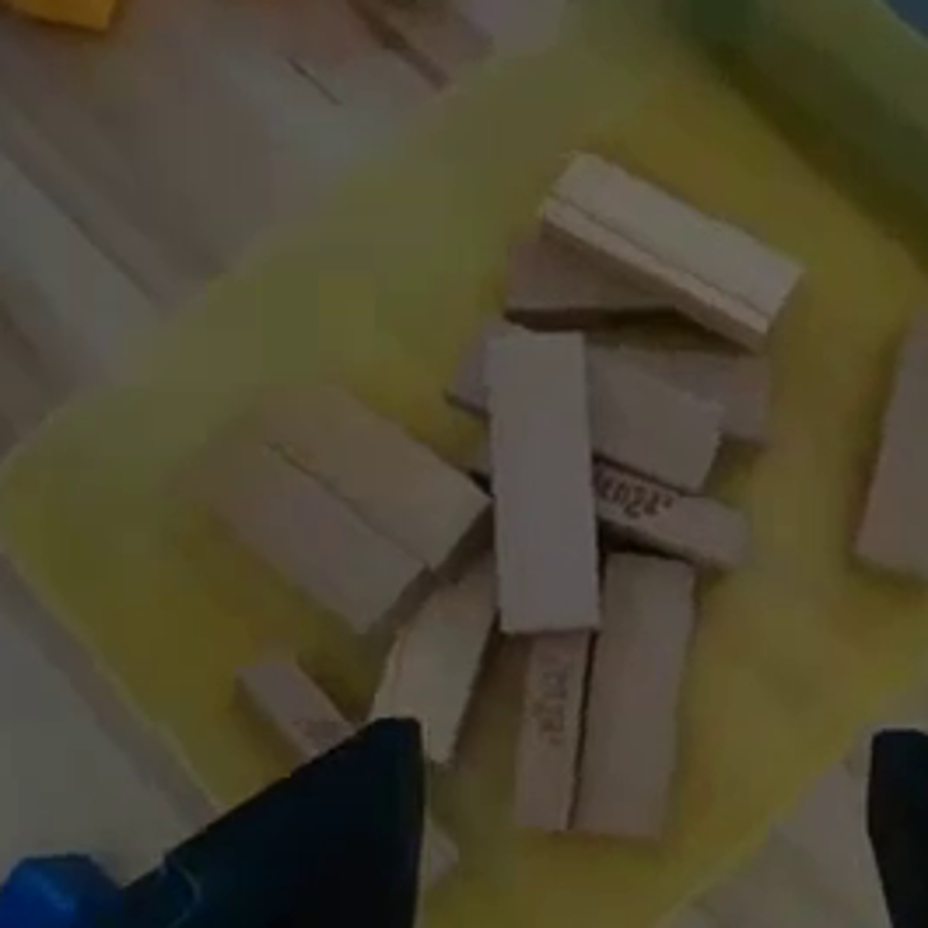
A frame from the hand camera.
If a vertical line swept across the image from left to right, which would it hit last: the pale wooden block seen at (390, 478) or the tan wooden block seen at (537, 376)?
the tan wooden block

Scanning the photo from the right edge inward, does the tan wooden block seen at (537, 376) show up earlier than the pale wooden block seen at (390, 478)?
yes

